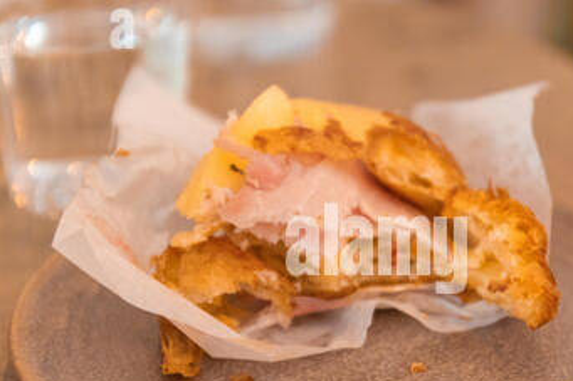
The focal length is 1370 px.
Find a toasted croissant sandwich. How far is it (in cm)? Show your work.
Position in the image: (358, 183)
Opposite edges: (177, 207), (540, 224)
Apparent size = √((540 - 177)² + (224 - 207)²) = 363 px
Physical size ≈ 11.4 cm
Depth = focal length · physical size / apparent size = 1370 · 11.4 / 363 = 43.0 cm
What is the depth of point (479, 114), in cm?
48.5
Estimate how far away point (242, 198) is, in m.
0.423
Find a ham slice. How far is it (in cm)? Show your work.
Position in the image: (304, 193)
Opposite edges: (219, 208), (415, 208)
Apparent size = 415 - 219 = 196 px
Physical size ≈ 6.1 cm
Depth = focal length · physical size / apparent size = 1370 · 6.1 / 196 = 42.6 cm
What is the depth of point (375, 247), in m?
0.435
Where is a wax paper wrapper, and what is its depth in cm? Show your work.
Position in the image: (168, 161)
Opposite edges: (57, 232), (548, 198)
Apparent size = √((548 - 57)² + (232 - 198)²) = 492 px
Physical size ≈ 16.2 cm
Depth = focal length · physical size / apparent size = 1370 · 16.2 / 492 = 45.1 cm
